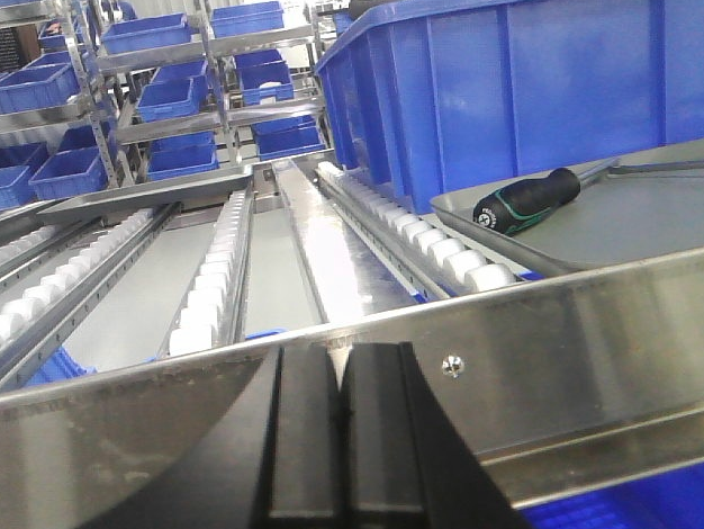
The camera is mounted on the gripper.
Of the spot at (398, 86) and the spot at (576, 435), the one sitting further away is the spot at (398, 86).
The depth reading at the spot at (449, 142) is 45.6 centimetres.
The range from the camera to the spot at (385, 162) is 54.7 centimetres.
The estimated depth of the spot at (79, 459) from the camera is 19.8 centimetres.
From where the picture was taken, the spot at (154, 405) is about 19.9 centimetres away.
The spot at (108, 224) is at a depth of 91.9 centimetres.
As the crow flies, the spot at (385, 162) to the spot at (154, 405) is 39.3 centimetres.
